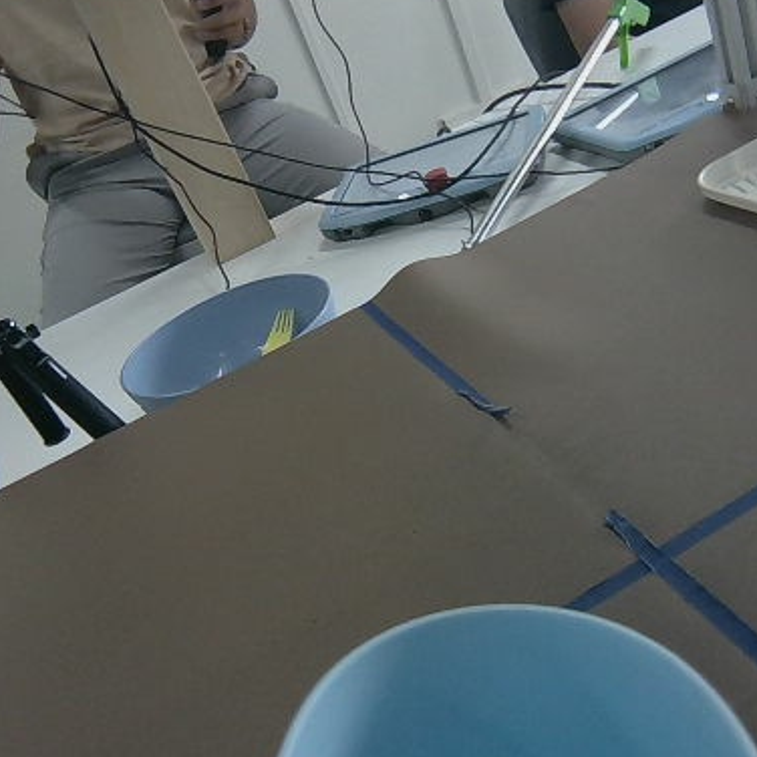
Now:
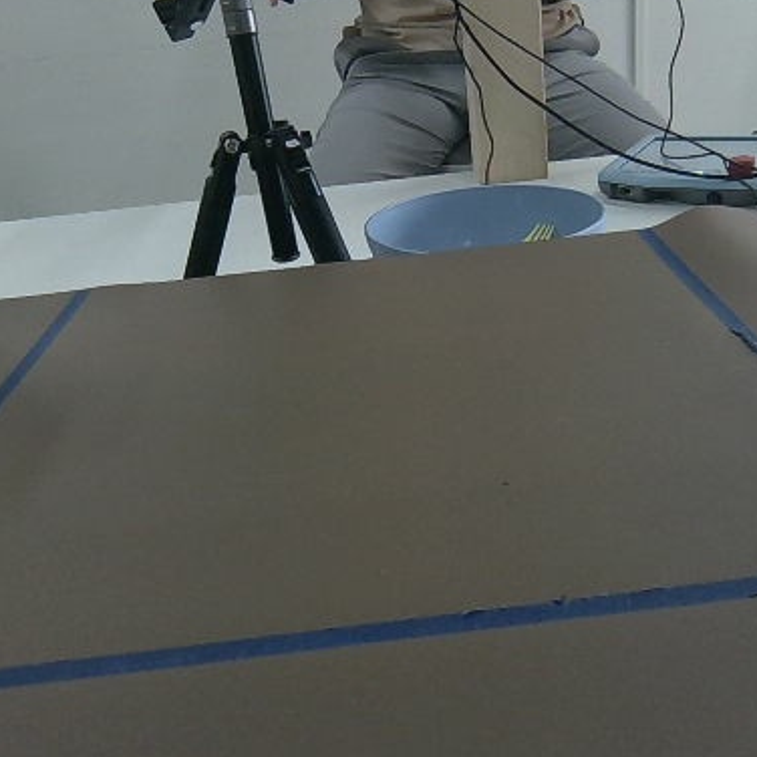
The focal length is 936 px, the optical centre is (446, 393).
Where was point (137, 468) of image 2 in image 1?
[0, 733]
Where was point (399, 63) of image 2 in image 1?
[95, 167]
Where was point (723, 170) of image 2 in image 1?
[423, 187]
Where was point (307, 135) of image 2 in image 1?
[32, 328]
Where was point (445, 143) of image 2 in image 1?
[170, 227]
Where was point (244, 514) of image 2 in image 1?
[110, 742]
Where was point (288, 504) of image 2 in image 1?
[144, 715]
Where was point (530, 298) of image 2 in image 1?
[288, 416]
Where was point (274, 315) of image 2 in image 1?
[68, 517]
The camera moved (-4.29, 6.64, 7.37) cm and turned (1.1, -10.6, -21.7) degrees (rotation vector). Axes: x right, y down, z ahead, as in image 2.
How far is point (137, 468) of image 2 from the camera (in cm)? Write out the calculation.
In image 1: (0, 733)
Lens distortion: small
With the camera's turn undone = (0, 733) rotated by (-1.1, 10.6, 21.7) degrees = (104, 581)
Shift in y = 581 - 468 = 113 px
Pixels from centre = 581 - 393 = 188 px
Depth = (focal length * move down - pixels from centre * move ahead) / shift = (936 * 6.64 - 188 * 7.37) / 113 = (6215.04 - 1385.56) / 113 = 4829.48 / 113 = 42.7 cm
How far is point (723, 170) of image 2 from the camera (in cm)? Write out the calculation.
In image 1: (423, 187)
Lens distortion: small
With the camera's turn undone = (423, 187) rotated by (-1.1, 10.6, 21.7) degrees = (669, 240)
Shift in y = 240 - 170 = 70 px
Pixels from centre = 240 - 393 = -153 px
Depth = (focal length * move down - pixels from centre * move ahead) / shift = (936 * 6.64 - (-153) * 7.37) / 70 = (6215.04 - (-1127.61)) / 70 = 7342.65 / 70 = 104.9 cm
